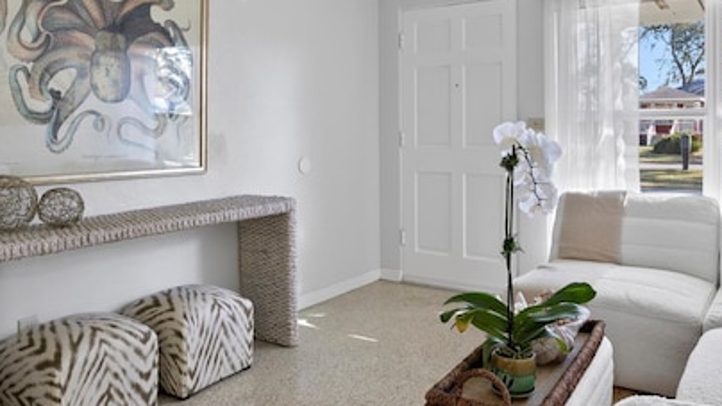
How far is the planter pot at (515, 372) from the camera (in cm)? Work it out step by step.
Edge pixels: (488, 367), (537, 367)
Physical span ≈ 12.3 cm
Span in the image = 537 - 488 = 49 px
Focal length ≈ 560 px
Distance = focal length × physical span / span in the image = 560 × 12.3 / 49 = 140.6 cm
